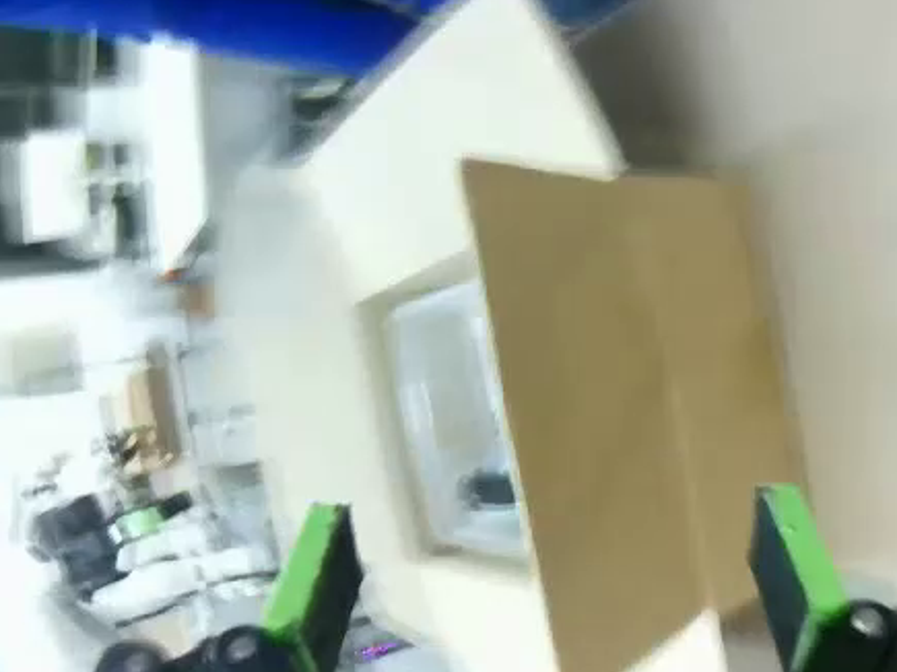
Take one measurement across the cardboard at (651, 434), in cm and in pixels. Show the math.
Physical size ≈ 22.8 cm
Edge pixels: (602, 183), (689, 622)
Size in pixels = sqrt((689 - 602)^2 + (622 - 183)^2) = 448 px
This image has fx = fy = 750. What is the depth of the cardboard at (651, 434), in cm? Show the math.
Depth = focal length * physical size / size in pixels = 750 * 22.8 / 448 = 38.2 cm
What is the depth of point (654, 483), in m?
0.352
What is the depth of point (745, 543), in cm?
38.8
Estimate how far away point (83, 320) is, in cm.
456.0
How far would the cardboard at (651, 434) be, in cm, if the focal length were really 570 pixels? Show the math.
Depth = focal length * physical size / size in pixels = 570 * 22.8 / 448 = 29.0 cm
